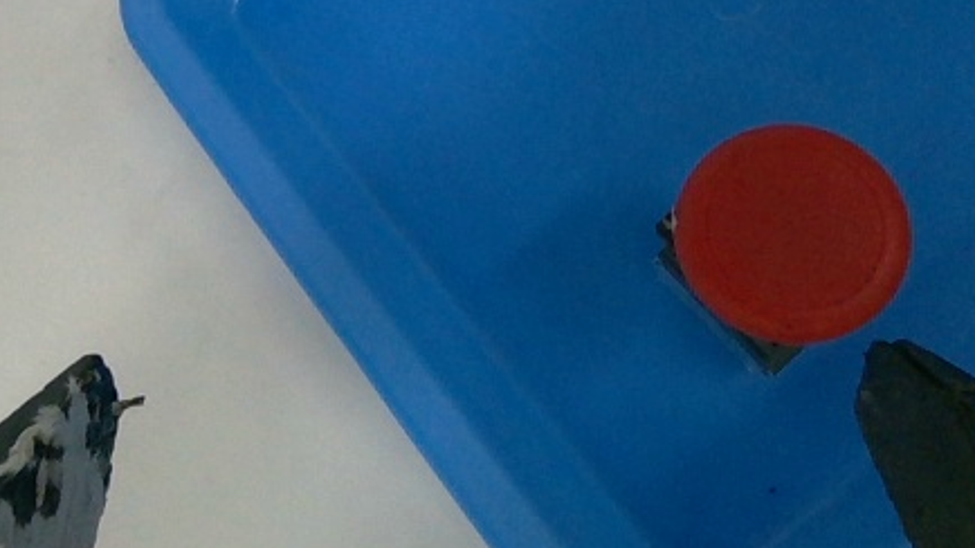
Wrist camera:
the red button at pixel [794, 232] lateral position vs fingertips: 2.2 inches to the right
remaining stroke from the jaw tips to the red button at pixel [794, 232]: 2.0 inches
